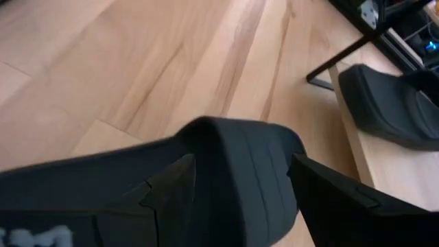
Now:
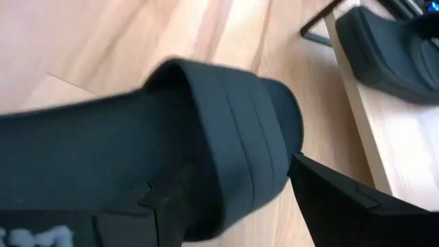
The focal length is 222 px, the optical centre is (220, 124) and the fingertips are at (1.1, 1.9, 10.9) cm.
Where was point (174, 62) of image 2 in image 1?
[205, 118]
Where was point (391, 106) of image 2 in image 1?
[389, 151]
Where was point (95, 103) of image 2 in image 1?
[137, 149]
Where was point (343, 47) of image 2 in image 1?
[344, 99]
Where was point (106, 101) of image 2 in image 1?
[146, 147]
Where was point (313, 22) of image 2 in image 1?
[318, 71]
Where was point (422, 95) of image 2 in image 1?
[417, 142]
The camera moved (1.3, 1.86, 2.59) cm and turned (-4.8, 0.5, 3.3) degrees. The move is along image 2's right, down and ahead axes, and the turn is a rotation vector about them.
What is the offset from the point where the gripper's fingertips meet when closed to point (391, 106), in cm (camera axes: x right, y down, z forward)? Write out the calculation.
Same point in image 1: (389, 151)
Lens distortion: small
Without the rotation = (389, 151) rotated by (4.8, -0.5, -3.3) degrees = (386, 123)
Disparity in y = 123 − 106 = 17 px
Pixels from centre = 123 − 124 = -1 px
Depth = (focal length × move down − pixels from centre × move ahead) ÷ disparity = (222 × 1.86 − (-1) × 2.59) ÷ 17 = (412.92 − (-2.59)) ÷ 17 = 415.51 ÷ 17 = 24.4 cm
Right of the camera ≈ 19.0 cm
Down from the camera ≈ -2.0 cm
From the fingertips = (right, down, depth) − fingertips = (19.0, -2.0, 24.4) − (1.1, 1.9, 10.9) = (17.9, -3.9, 13.5) cm
Between the fingers? no
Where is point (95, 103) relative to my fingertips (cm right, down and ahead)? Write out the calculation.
Same point in image 1: (137, 149)
Lens distortion: small
Without the rotation = (137, 149) rotated by (4.8, -0.5, -3.3) degrees = (136, 135)
Disparity in x = 136 − 95 = 41 px
Pixels from centre = 136 − 220 = -84 px
Depth = (focal length × move right − pixels from centre × move ahead) ÷ disparity = (222 × 1.3 − (-84) × 2.59) ÷ 41 = (288.6 − (-217.56)) ÷ 41 = 506.16 ÷ 41 = 12.3 cm
Right of the camera = (x − centre x) × depth ÷ focal length = (95 − 220) × 12.3 ÷ 222 = -6.9 cm
Down from the camera = (y − centre y) × depth ÷ focal length = (103 − 124) × 12.3 ÷ 222 = -1.2 cm
From the fingertips = (right, down, depth) − fingertips = (-6.9, -1.2, 12.3) − (1.1, 1.9, 10.9) = (-8.0, -3.1, 1.4) cm
Between the fingers? no
